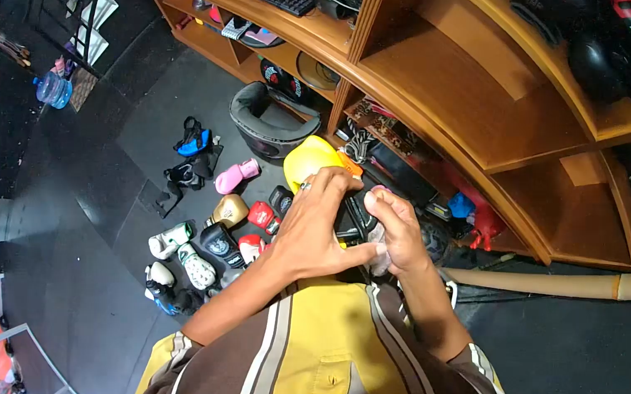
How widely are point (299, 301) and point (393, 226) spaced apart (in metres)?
0.16

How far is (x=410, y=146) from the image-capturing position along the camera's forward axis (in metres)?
0.95

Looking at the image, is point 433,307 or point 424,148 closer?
point 433,307

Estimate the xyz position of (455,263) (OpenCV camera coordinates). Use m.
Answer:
(0.853, 0.407, 1.356)

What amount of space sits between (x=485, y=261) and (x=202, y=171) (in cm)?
158.0

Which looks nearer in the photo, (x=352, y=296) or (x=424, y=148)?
(x=352, y=296)

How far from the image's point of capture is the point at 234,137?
1.47 m

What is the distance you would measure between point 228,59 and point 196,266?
1232 mm

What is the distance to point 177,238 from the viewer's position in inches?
51.75

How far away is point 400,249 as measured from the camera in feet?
0.98

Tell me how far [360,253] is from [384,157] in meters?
1.03

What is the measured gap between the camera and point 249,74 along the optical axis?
1.35 metres

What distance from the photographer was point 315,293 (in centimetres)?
34.8

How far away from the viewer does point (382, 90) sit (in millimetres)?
652

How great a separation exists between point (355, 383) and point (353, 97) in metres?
1.02

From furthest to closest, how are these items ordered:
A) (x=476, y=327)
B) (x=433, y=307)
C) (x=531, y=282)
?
(x=476, y=327) → (x=531, y=282) → (x=433, y=307)

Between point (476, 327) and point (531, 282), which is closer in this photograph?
point (531, 282)

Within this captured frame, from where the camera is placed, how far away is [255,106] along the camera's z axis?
4.299 feet

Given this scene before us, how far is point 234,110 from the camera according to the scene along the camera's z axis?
44.75 inches

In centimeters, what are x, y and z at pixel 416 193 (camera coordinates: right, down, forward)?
(53.2, -1.8, 127.1)

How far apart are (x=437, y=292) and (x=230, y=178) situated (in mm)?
1163

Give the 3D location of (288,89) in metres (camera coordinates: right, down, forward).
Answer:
(-0.146, -0.564, 1.260)

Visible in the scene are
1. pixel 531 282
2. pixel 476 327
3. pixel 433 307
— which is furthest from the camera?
pixel 476 327
